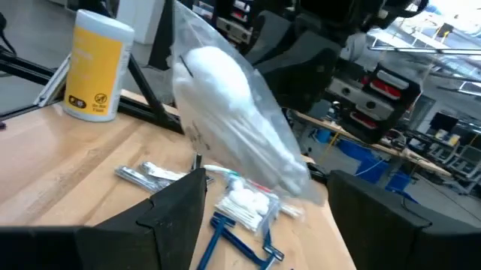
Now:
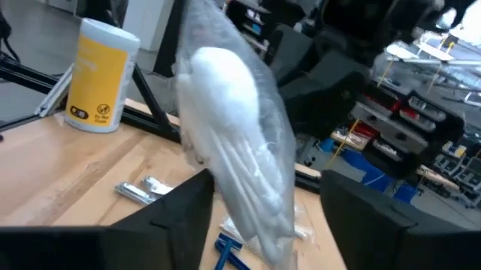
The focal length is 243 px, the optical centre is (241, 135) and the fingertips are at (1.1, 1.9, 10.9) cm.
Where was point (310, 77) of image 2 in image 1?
[288, 54]
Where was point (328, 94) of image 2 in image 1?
[304, 68]
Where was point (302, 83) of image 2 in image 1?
[281, 59]
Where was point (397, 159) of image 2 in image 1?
[371, 127]
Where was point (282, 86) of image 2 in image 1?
[263, 61]
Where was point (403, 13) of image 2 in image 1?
out of view
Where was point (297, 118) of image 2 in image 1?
[279, 91]
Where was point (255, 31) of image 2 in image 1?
[241, 19]
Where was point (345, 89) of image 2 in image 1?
[319, 64]
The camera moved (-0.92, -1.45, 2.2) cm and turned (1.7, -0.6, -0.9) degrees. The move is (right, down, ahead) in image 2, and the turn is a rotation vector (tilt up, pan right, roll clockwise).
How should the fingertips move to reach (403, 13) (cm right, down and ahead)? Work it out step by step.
Same point in image 1: out of view, so can't triangulate
Estimated depth: about 15.5 cm
Right of the camera: about 10.5 cm
Down from the camera: about -7.9 cm
From the fingertips = (right, down, depth) - fingertips = (10.5, -7.9, 15.5) - (1.1, 1.9, 10.9) = (9.4, -9.8, 4.6) cm
Would the fingertips close on that exact spot? no
